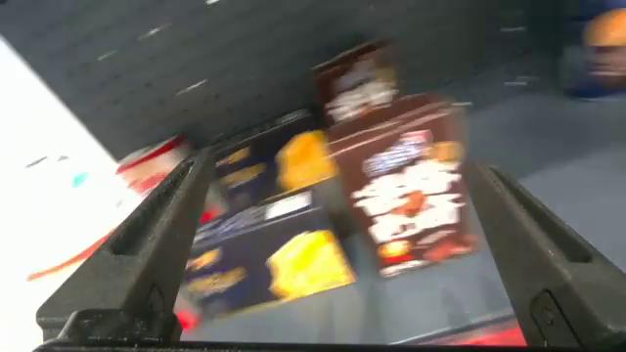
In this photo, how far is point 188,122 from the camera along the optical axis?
44.0 cm

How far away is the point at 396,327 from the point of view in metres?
0.263

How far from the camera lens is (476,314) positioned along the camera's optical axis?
0.248m

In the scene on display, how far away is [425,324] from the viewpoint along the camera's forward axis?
0.840ft

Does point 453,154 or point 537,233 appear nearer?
point 537,233

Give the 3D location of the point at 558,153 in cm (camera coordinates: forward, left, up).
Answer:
(34.4, -26.6, 2.8)

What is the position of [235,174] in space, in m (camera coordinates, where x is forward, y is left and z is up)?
(0.447, 0.108, 0.006)

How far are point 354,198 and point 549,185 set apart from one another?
0.220 meters

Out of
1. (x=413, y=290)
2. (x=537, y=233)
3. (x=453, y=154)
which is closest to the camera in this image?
(x=537, y=233)

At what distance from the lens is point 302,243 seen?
272 millimetres

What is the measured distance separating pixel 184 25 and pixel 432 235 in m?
0.351

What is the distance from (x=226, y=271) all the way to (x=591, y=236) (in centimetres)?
31.5

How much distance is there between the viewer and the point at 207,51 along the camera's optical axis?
15.35 inches

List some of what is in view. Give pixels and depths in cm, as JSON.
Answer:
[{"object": "brown cookie box", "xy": [411, 191], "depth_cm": 23.6}]

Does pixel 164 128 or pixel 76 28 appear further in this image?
pixel 164 128

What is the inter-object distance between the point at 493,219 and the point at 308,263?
0.206 meters

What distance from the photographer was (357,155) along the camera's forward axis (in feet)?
0.704

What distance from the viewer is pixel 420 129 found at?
207 mm
